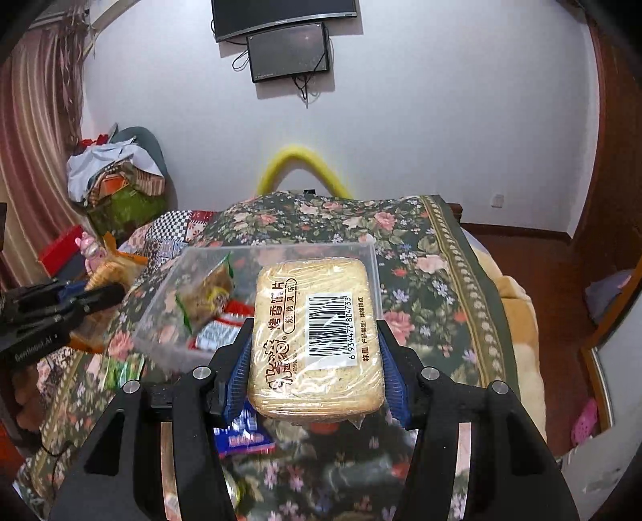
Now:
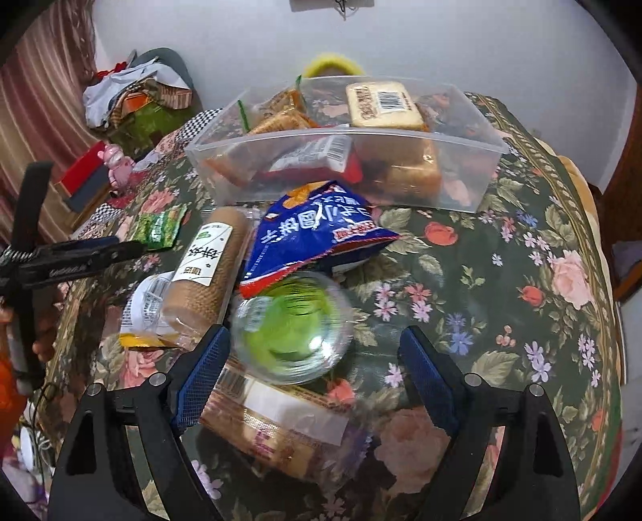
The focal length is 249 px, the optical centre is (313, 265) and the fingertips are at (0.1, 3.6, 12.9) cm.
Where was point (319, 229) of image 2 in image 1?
[220, 434]
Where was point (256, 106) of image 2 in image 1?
[191, 287]
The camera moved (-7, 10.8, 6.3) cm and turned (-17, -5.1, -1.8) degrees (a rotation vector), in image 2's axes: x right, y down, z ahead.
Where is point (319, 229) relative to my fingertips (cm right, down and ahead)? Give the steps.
Same point in image 1: (220, 434)
Lens distortion: too large to triangulate
Depth: about 14.0 cm
Right of the camera = (x - centre x) * depth / focal length = (319 - 313) * 14.0 / 249 = 0.3 cm
Down from the camera = (y - centre y) * depth / focal length = (229 - 265) * 14.0 / 249 = -2.0 cm
Offset = (right, down, depth) - fingertips = (0.3, -2.0, 14.0) - (0.1, 3.6, 12.9) = (0.2, -5.6, 1.1) cm
Between the fingers? no
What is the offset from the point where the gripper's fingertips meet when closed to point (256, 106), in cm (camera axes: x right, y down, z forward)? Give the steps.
Same point in image 1: (191, 287)
Lens distortion: too large to triangulate
Depth: about 21.6 cm
Right of the camera: about -6.0 cm
Down from the camera: about -16.7 cm
Offset = (right, down, depth) - fingertips = (-6.0, -16.7, 21.6) - (0.1, 3.6, 12.9) = (-6.1, -20.3, 8.7) cm
Between the fingers? no
